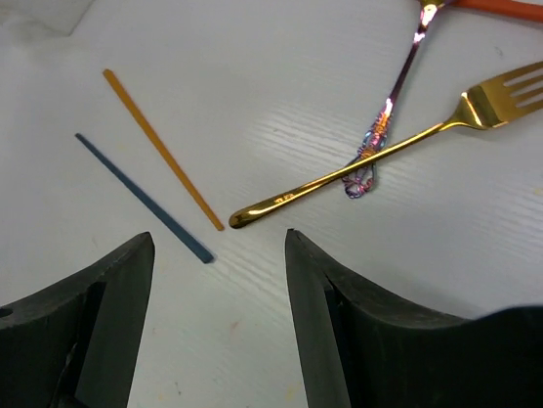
If the items were numbered upward starting from the bottom of the picture, which of the orange stick at <109, 75> or the blue stick at <192, 244> gets the smaller number?
=> The blue stick.
Would choosing the orange stick at <109, 75> be an error if the request was for whichever of the orange stick at <109, 75> and the blue stick at <192, 244> is further left in the image?
=> No.
Treated as a south-up map, would the orange stick at <109, 75> lie to the north of the blue stick at <192, 244>?
=> No.
